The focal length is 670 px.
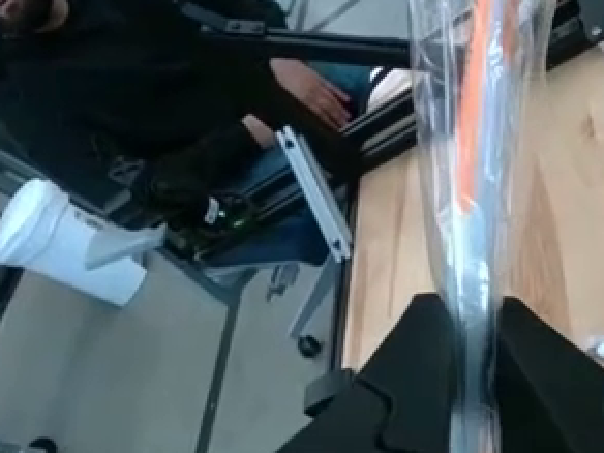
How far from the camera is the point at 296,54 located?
631 mm

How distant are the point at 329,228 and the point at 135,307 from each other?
2.571 meters

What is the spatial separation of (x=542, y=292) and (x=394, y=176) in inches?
10.20

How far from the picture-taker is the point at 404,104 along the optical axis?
733 millimetres

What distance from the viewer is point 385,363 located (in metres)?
0.079

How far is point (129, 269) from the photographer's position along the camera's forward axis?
3219mm

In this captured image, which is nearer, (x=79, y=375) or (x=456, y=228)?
(x=456, y=228)

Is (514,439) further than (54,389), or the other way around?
(54,389)

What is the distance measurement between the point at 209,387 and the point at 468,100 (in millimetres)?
2352

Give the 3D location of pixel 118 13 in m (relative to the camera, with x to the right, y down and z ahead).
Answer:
(-0.158, -0.187, 0.614)

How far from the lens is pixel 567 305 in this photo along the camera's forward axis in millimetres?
464

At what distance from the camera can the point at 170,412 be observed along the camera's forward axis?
2.453m

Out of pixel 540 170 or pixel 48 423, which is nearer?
pixel 540 170

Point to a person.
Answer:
(52,21)

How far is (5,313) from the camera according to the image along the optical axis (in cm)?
333.2

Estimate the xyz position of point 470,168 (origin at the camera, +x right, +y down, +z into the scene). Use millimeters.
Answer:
(24, -8, 94)

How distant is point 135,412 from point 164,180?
1.985m

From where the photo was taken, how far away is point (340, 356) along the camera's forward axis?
24.83 inches
